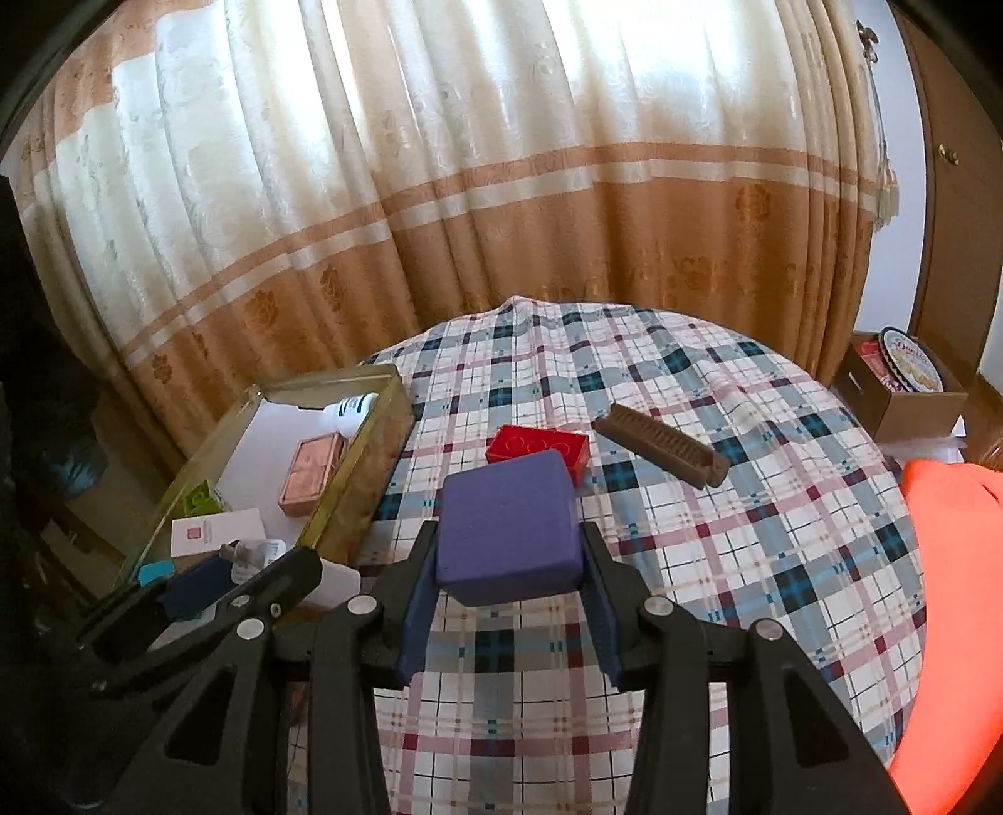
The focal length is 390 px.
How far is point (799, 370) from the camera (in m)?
0.26
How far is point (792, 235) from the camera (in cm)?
47.5
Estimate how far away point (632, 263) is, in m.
0.56
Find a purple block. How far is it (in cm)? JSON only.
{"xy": [509, 538], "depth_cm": 9.7}
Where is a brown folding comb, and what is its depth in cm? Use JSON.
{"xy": [694, 462], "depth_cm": 22.2}
